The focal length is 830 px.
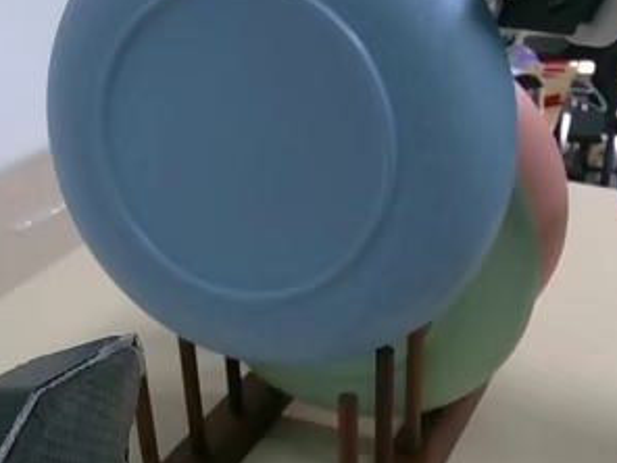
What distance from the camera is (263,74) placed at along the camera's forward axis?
0.266m

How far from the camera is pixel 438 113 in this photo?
0.834 ft

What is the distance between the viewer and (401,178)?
0.852 ft

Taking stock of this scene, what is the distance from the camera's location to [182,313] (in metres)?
0.309

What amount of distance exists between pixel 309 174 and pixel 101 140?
79mm

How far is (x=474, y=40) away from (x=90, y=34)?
0.129 m

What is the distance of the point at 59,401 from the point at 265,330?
0.223 m

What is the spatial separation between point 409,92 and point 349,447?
138 millimetres

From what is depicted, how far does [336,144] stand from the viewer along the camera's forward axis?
263mm

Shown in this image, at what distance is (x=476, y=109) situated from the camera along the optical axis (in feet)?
0.847

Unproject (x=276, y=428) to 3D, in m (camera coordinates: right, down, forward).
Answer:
(-0.017, 0.106, 0.433)

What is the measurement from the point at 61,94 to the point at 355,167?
0.376 ft

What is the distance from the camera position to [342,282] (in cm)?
27.7

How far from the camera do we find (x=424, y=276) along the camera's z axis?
0.273 metres

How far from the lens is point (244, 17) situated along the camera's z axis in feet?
0.870

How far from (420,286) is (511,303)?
96 mm

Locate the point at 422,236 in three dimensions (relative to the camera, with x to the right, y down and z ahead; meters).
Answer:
(0.037, 0.002, 0.265)

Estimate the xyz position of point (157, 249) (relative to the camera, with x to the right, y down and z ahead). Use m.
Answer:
(-0.054, 0.007, 0.298)
